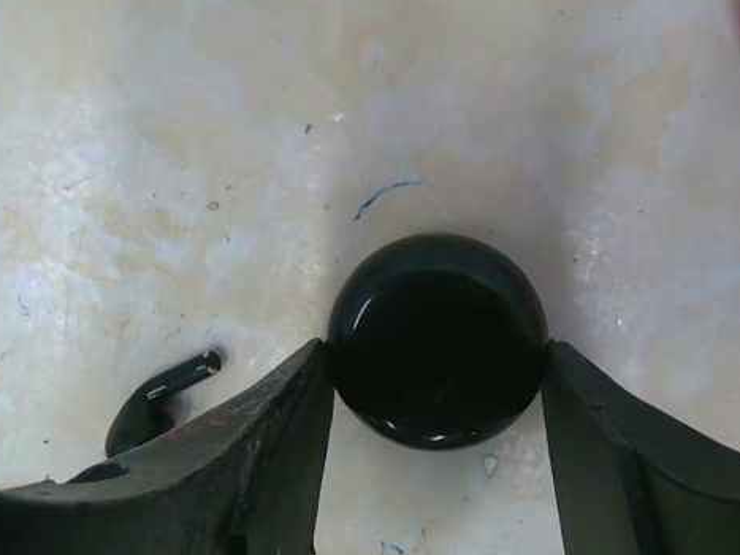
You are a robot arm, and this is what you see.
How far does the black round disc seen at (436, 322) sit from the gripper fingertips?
approximately 1.7 cm
